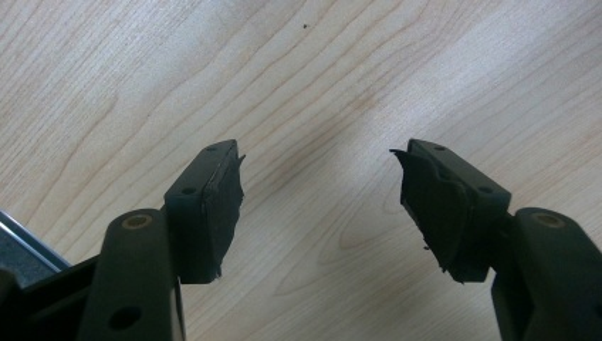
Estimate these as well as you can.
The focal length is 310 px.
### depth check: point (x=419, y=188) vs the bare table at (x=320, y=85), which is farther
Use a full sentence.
Comparing point (x=419, y=188) with the bare table at (x=320, y=85), the object at greater depth is the bare table at (x=320, y=85).

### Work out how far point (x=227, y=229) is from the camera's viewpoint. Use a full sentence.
The distance from the camera to point (x=227, y=229) is 3.6 inches.

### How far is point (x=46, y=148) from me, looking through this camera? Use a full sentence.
Along the camera's viewing axis, point (x=46, y=148) is 5.7 inches out.

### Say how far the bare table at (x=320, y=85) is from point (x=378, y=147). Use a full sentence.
The bare table at (x=320, y=85) and point (x=378, y=147) are 1.6 inches apart.

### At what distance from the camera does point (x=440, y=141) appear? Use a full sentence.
Judging by eye, point (x=440, y=141) is 5.9 inches from the camera.

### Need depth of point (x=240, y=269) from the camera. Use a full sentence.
Point (x=240, y=269) is at a depth of 6.5 inches.

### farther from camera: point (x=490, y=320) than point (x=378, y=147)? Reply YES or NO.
YES.

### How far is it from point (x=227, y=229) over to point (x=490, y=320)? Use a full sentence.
Point (x=227, y=229) and point (x=490, y=320) sit about 7.0 inches from each other.

